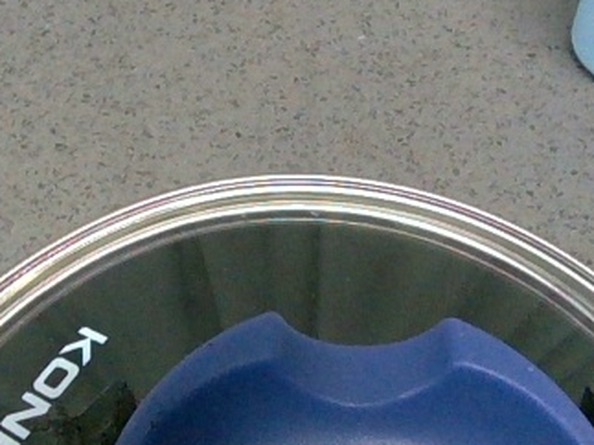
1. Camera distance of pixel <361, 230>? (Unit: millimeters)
Around 155 mm.
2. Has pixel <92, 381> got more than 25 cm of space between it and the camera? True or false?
False.
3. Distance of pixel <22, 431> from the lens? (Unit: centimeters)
Pixel <22, 431> sits about 12.9 cm away.
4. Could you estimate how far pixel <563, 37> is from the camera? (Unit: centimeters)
34.3 cm.
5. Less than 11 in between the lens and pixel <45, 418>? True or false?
True.
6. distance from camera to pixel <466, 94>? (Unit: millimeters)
Somewhere near 317 mm.
